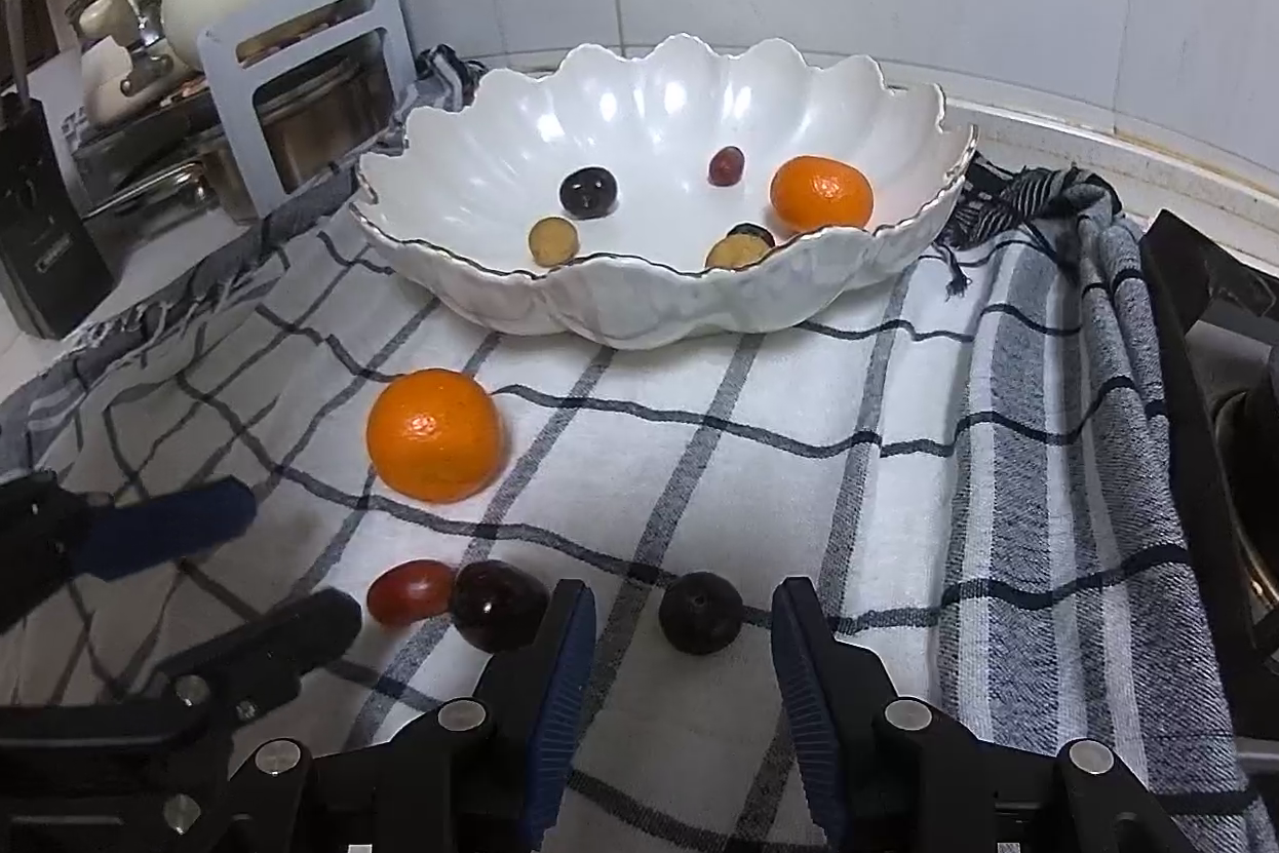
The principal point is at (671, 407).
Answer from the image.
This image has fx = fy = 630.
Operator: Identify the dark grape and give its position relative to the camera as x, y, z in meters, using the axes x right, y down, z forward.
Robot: (-0.048, 0.046, 0.153)
